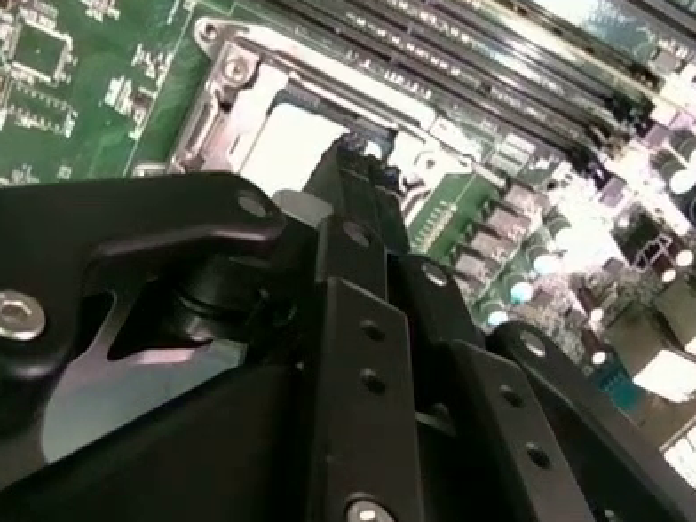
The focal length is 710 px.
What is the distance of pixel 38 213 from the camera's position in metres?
0.085

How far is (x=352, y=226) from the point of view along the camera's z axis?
0.124 metres

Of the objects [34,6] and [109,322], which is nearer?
[109,322]

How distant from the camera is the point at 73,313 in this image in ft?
0.247

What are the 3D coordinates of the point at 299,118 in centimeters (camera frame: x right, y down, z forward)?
(-1.5, -4.5, 22.0)

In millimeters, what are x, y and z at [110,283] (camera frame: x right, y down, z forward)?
(-31, 3, 90)

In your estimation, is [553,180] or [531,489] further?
[553,180]

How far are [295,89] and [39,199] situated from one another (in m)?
0.141

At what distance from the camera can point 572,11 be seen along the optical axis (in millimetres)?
212

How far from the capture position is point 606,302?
0.272 meters

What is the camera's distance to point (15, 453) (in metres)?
0.070

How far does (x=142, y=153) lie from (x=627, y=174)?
15.8 centimetres

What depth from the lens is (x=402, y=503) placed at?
0.068 metres

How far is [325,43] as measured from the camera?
0.698 ft

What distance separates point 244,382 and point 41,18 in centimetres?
17.2

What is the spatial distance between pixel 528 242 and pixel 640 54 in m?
0.073

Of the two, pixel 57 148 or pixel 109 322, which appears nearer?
pixel 109 322

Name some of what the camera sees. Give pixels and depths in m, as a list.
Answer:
- cpu [297, 144]: 0.225 m
